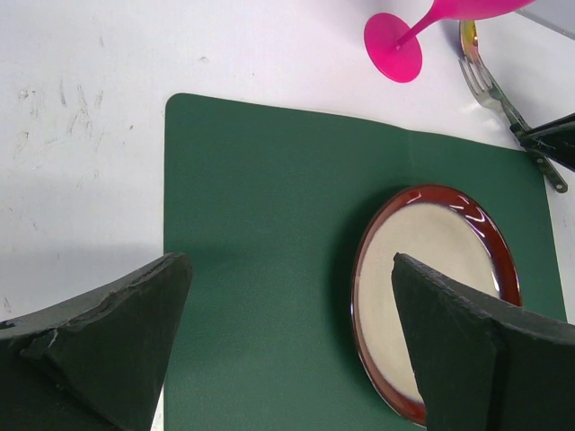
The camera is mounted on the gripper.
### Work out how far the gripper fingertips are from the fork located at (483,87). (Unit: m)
0.392 m

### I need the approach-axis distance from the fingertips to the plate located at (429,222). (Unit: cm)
12.3 cm

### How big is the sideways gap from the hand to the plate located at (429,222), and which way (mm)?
right by 128 mm

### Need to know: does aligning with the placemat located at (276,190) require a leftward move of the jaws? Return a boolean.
true

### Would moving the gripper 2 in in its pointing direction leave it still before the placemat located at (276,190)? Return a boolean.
true

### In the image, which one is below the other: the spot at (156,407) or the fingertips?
the spot at (156,407)

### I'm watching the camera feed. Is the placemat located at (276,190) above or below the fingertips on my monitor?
above

